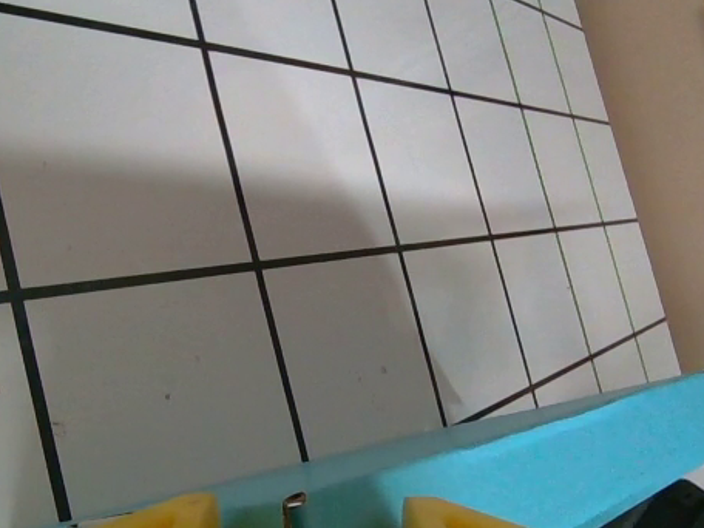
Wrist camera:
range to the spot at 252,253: 26 cm
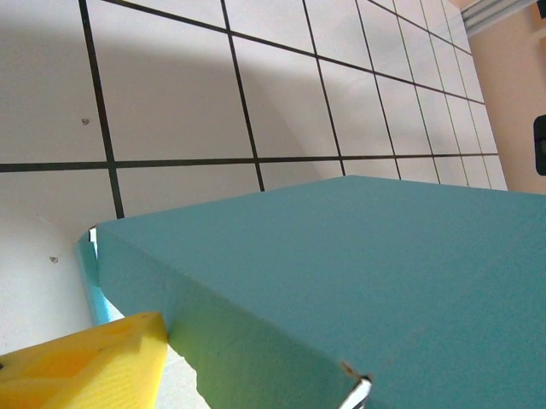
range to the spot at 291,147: 27 cm
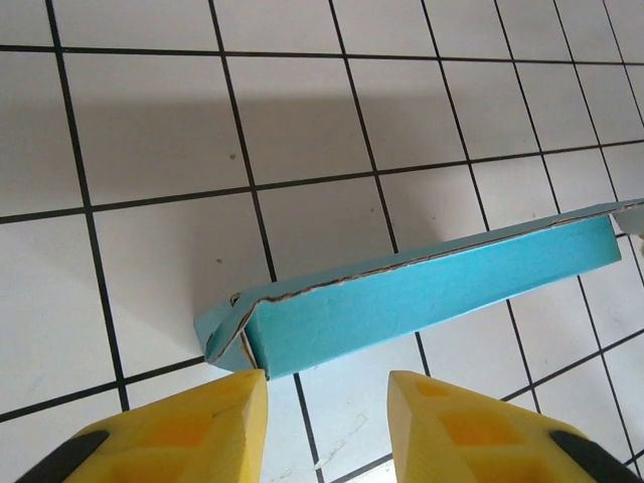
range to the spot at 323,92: 31 cm
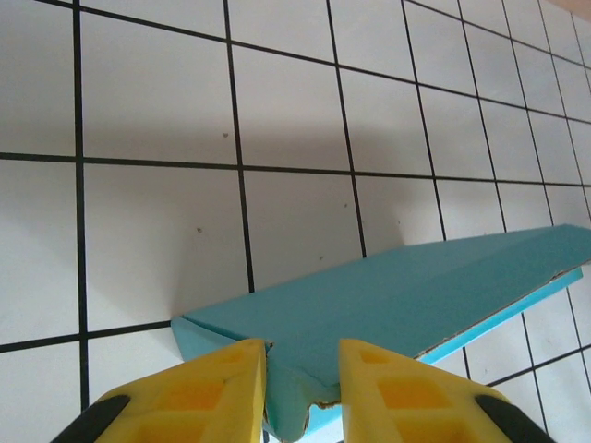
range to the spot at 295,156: 28 cm
